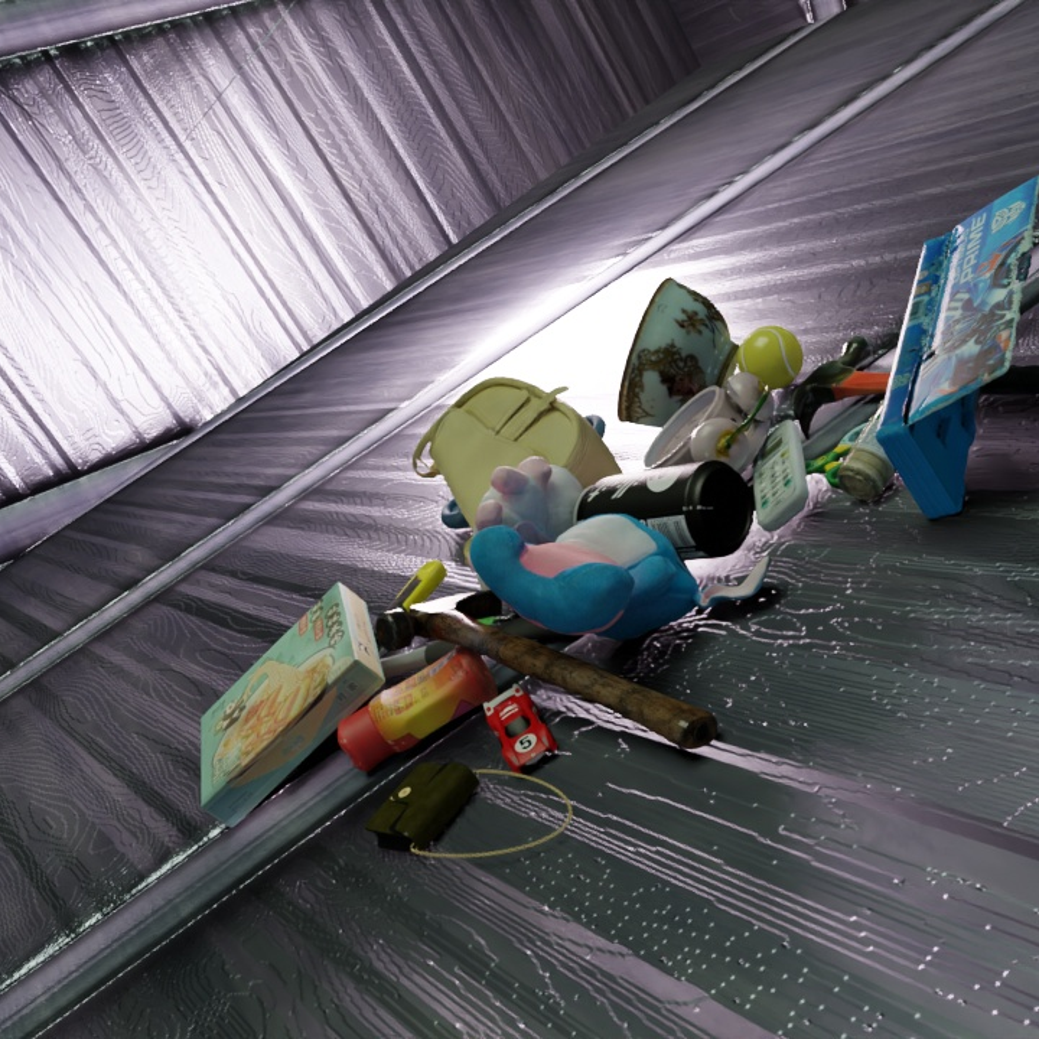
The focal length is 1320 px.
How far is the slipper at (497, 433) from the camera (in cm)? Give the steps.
Edge pixels: (430, 470), (606, 428)
Actual size parallel to the image plane ≈ 20.2 cm
Size in the image = sqrt((606 - 430)^2 + (470 - 428)^2) = 181 px
Depth = focal length * actual size / size in the image = 1320 * 20.2 / 181 = 147.3 cm
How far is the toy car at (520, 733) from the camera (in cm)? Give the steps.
Edge pixels: (498, 694), (537, 764)
Actual size parallel to the image plane ≈ 6.0 cm
Size in the image = sqrt((537 - 498)^2 + (764 - 694)^2) = 80 px
Depth = focal length * actual size / size in the image = 1320 * 6.0 / 80 = 99.0 cm
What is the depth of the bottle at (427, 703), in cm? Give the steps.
Edge pixels: (344, 752), (486, 664)
Actual size parallel to the image plane ≈ 13.8 cm
Size in the image = sqrt((486 - 344)^2 + (752 - 664)^2) = 167 px
Depth = focal length * actual size / size in the image = 1320 * 13.8 / 167 = 109.1 cm
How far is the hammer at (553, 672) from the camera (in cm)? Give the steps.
Edge pixels: (379, 616), (718, 730)
Actual size parallel to the image plane ≈ 26.9 cm
Size in the image = sqrt((718 - 379)^2 + (730 - 616)^2) = 358 px
Depth = focal length * actual size / size in the image = 1320 * 26.9 / 358 = 99.2 cm
